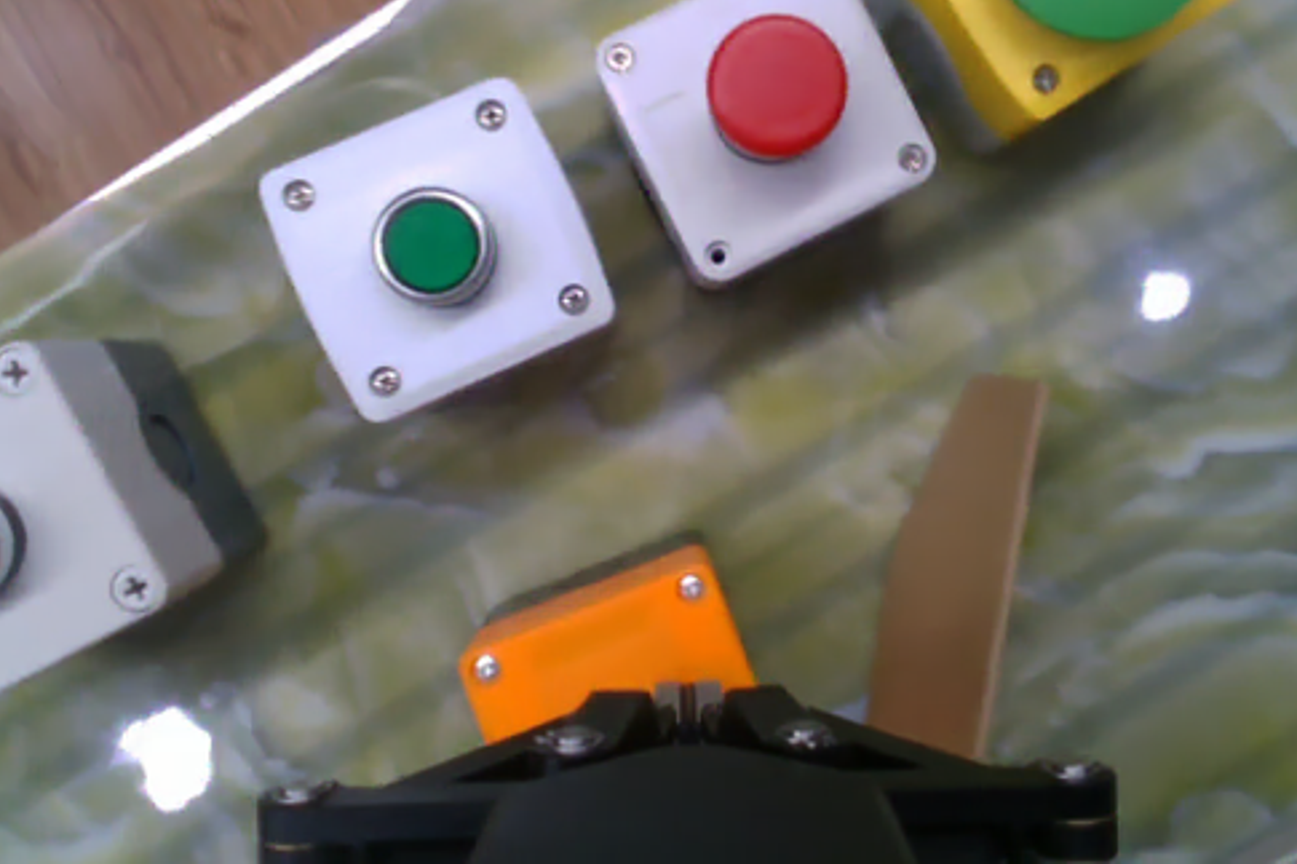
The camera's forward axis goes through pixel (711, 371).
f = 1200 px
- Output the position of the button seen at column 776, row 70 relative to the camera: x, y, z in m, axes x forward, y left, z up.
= 0.290, -0.016, 0.072
